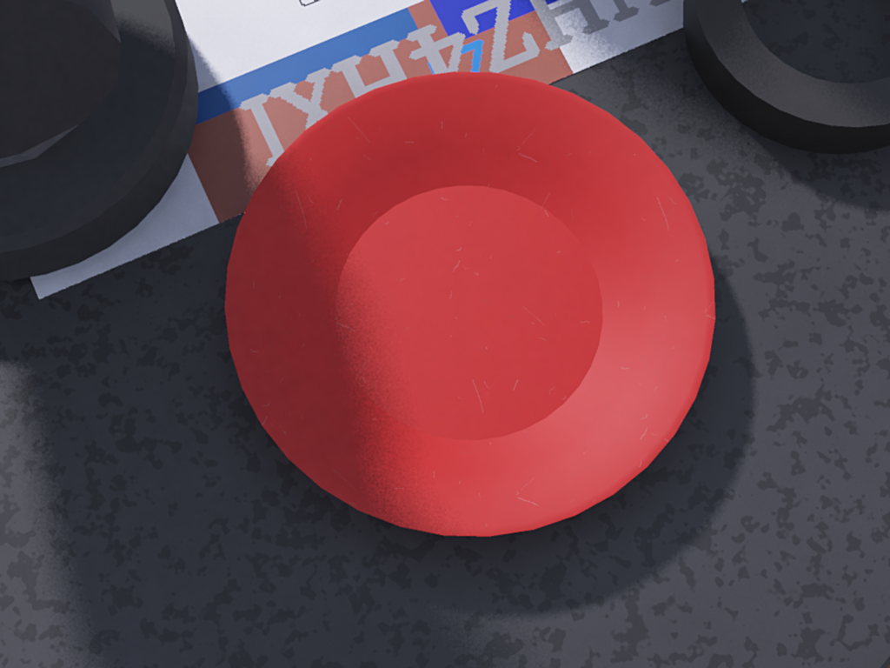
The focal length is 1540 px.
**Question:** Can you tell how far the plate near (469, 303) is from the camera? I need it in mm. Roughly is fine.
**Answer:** 552

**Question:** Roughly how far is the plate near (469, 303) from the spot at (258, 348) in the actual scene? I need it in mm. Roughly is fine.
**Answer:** 78

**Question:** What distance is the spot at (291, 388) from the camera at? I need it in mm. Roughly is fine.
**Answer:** 530

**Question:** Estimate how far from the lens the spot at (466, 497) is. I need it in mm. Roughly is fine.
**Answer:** 519

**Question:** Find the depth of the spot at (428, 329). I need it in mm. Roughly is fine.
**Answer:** 549

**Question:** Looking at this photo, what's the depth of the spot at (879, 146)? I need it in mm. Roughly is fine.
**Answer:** 573

